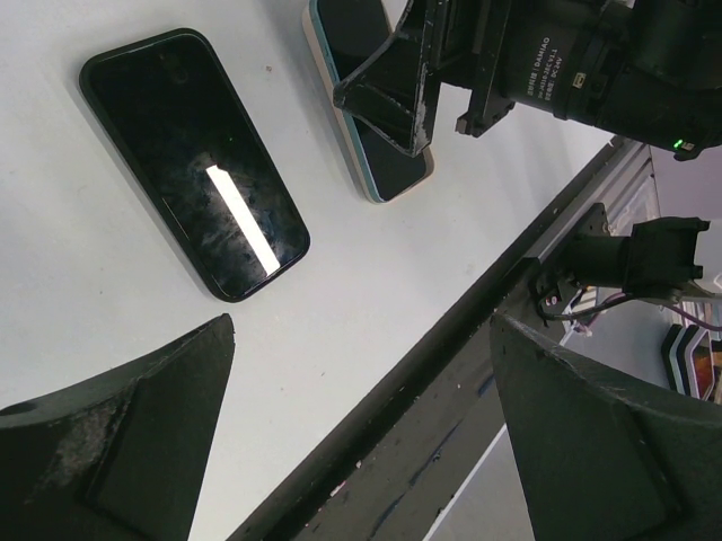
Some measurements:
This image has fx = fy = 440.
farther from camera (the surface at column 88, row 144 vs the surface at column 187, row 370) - the surface at column 88, row 144
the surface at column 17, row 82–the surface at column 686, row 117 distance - 31.0 cm
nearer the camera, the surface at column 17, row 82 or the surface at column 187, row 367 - the surface at column 187, row 367
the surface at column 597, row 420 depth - 7.9 cm
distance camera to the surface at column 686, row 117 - 19.7 cm
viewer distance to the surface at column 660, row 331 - 77.6 cm
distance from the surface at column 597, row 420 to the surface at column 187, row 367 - 9.3 cm
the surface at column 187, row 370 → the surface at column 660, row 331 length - 87.9 cm
